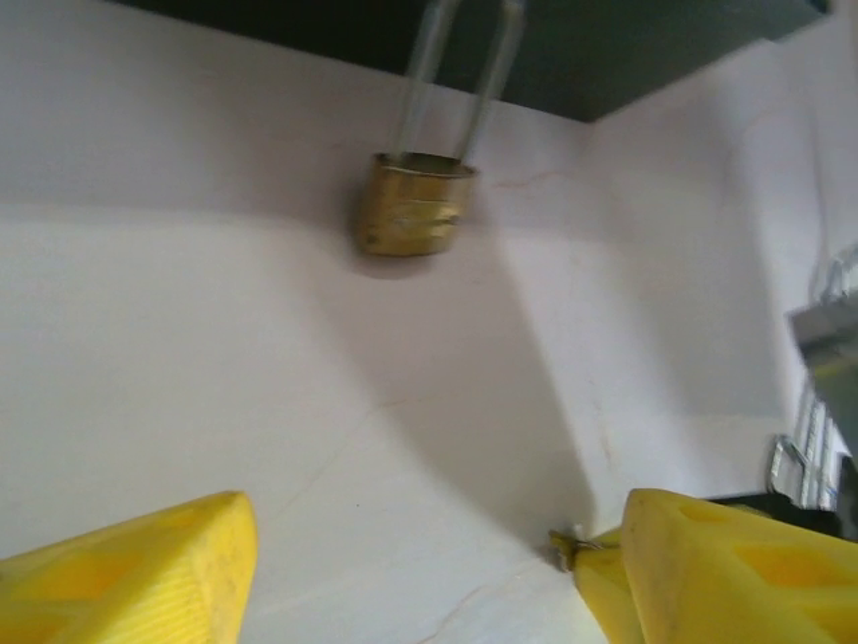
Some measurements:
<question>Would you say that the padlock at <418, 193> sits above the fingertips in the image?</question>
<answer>yes</answer>
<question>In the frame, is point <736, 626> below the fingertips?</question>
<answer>yes</answer>
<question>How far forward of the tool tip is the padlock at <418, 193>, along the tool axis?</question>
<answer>2.7 in</answer>
